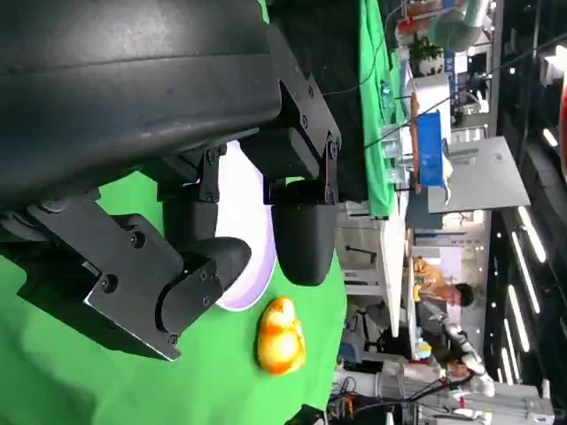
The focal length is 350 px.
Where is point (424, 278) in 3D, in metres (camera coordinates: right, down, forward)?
(1.136, 0.541, 2.897)

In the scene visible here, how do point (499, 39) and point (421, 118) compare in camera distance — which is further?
point (499, 39)

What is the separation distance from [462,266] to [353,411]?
10.564 feet

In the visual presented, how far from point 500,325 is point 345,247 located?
111.28 inches

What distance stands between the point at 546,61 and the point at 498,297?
3438mm

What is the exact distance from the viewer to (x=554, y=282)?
4373mm

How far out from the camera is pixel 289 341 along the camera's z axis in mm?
460

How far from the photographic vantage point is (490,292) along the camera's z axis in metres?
4.89

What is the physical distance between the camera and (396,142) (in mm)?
1049

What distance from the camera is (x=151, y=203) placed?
0.30 meters

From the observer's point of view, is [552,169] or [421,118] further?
[552,169]

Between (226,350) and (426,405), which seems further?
(426,405)

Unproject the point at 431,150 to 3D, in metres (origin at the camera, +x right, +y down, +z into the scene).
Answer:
(0.438, -0.197, 1.068)

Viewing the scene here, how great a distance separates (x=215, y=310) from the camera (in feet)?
1.25

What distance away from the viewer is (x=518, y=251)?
480.1cm

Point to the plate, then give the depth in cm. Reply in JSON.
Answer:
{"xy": [246, 232], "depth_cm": 44.5}

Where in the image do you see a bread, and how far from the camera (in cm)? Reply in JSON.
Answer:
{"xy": [281, 335], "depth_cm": 45.6}

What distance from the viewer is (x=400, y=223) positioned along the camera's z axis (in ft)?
5.68

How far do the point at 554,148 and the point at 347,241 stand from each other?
3.53 meters
